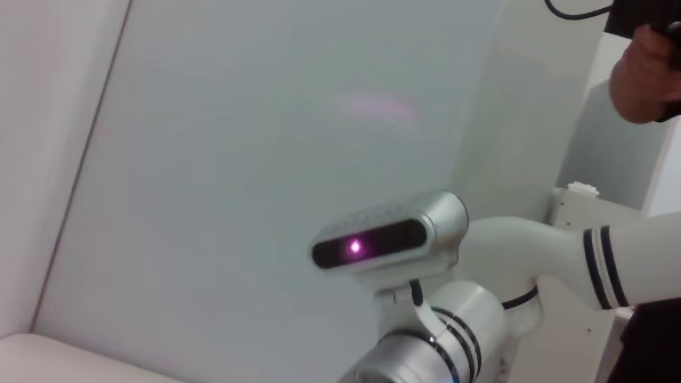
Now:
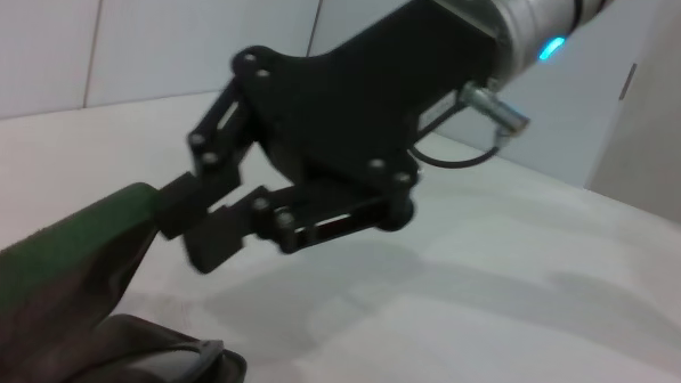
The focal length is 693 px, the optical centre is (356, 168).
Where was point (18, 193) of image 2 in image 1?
out of view
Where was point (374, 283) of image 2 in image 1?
out of view
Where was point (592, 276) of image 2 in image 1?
out of view
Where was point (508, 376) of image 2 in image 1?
out of view
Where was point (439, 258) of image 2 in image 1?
out of view
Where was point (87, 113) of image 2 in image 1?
out of view
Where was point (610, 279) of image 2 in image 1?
out of view
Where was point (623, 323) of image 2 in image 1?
out of view
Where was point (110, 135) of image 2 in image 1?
out of view
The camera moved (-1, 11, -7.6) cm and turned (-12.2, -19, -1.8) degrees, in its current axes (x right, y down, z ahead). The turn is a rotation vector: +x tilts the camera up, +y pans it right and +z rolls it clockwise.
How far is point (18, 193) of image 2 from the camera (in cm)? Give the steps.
Match in image 1: out of view, so can't triangulate
Depth ≈ 41.8 cm
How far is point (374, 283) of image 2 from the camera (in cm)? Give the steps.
Match in image 1: out of view, so can't triangulate
Depth ≈ 43.8 cm
